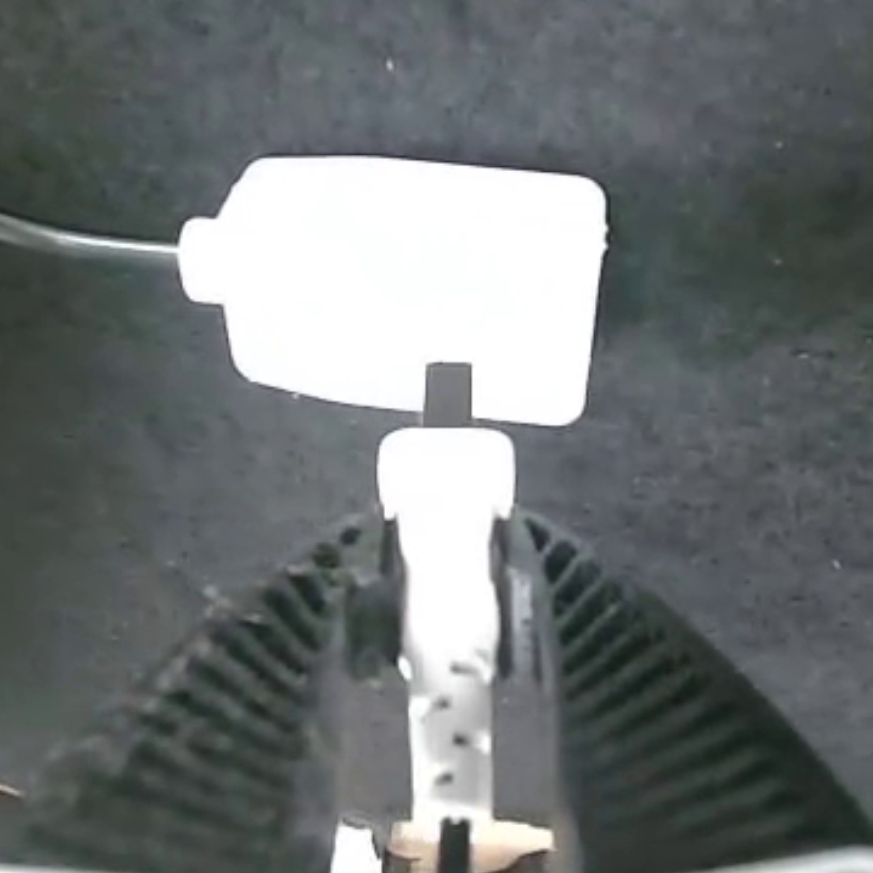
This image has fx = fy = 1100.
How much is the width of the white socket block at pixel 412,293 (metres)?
About 0.033 m.
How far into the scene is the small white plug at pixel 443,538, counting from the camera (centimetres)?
About 12.9 cm.
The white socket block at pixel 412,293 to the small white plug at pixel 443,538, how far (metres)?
Looks like 0.032 m.
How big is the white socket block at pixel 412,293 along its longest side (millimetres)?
It's about 55 mm long.
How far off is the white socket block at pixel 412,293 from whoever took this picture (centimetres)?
It's 13.9 cm away.
